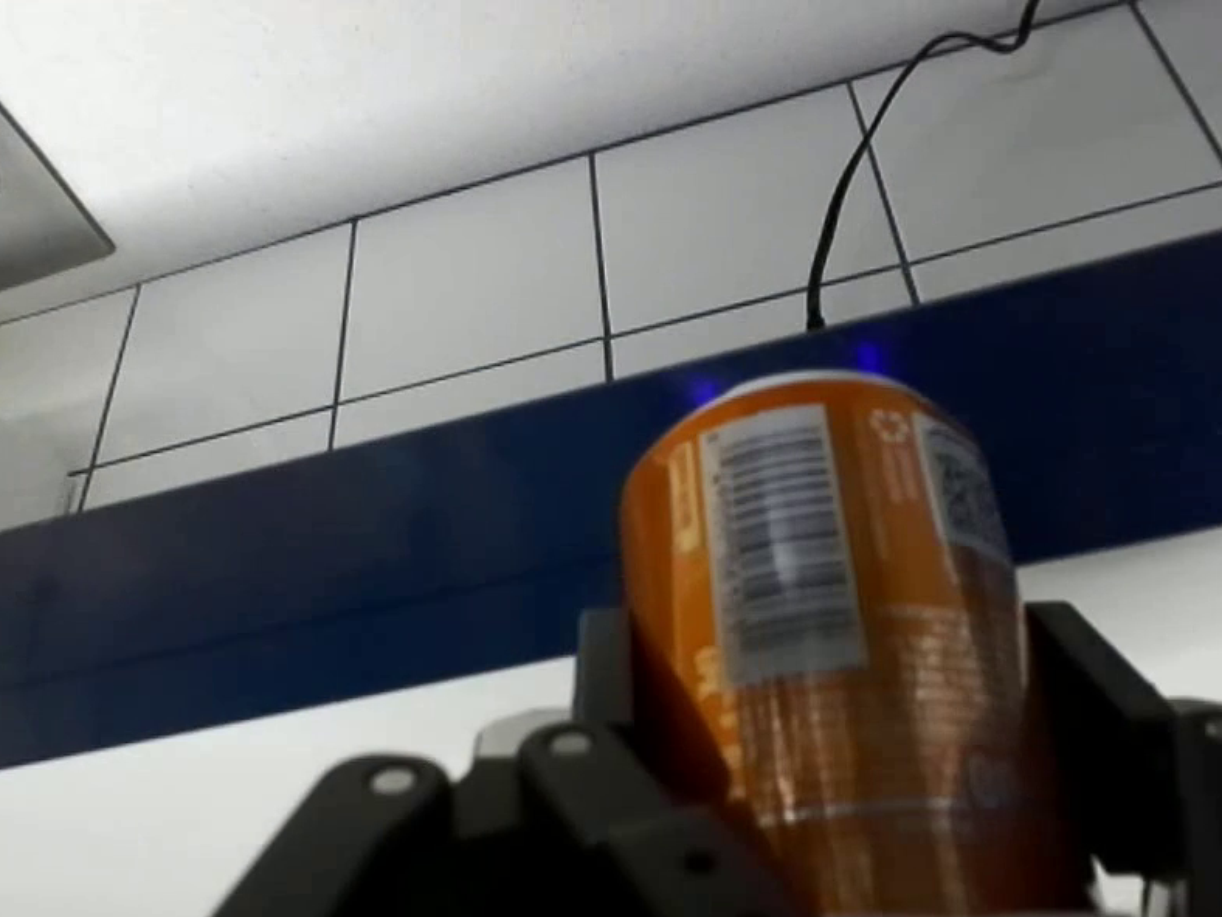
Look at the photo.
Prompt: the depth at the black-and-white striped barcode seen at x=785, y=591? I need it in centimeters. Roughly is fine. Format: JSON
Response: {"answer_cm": 14}

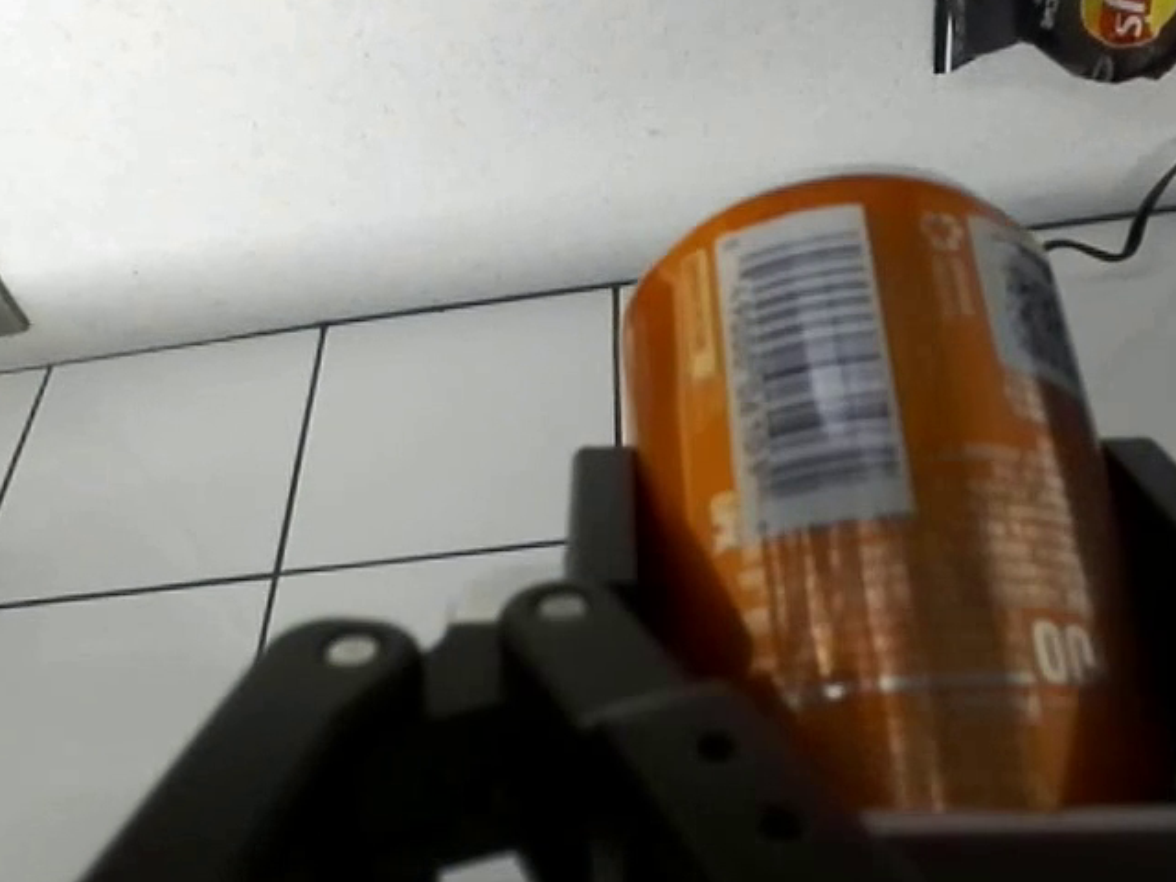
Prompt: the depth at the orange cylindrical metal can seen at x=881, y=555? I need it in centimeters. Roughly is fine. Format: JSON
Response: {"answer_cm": 13}

